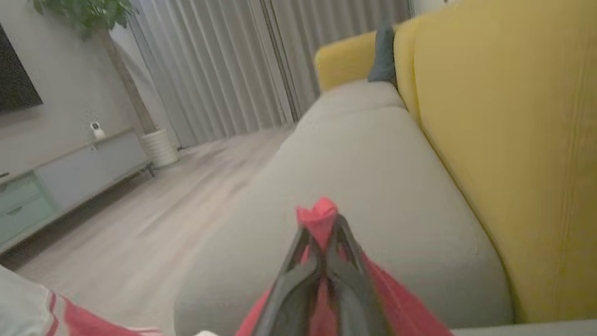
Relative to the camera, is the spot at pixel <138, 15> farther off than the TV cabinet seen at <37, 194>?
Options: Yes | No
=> Yes
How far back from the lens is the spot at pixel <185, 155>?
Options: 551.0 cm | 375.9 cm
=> 375.9 cm
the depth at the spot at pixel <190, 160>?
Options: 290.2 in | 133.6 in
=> 133.6 in
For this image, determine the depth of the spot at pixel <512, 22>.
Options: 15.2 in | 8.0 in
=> 15.2 in
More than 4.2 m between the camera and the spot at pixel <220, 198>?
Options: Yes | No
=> No
